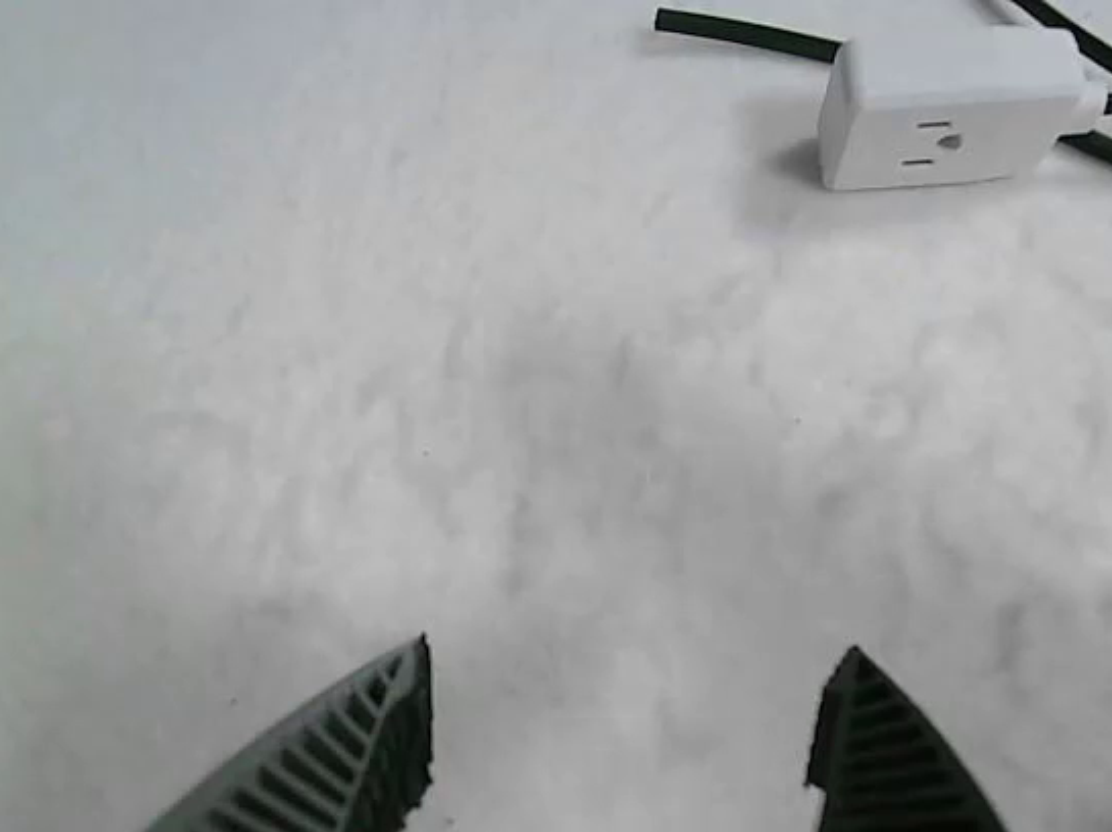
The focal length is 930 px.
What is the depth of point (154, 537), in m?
0.176
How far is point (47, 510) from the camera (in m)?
0.180
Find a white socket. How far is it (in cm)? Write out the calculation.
Pixel: (951, 109)
Edges: (819, 119), (1105, 93)
Apparent span = √((1105 - 819)² + (119 - 93)²) = 287 px
Actual span ≈ 5.4 cm
Depth = focal length · actual span / apparent span = 930 · 5.4 / 287 = 17.5 cm
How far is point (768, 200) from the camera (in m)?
0.187
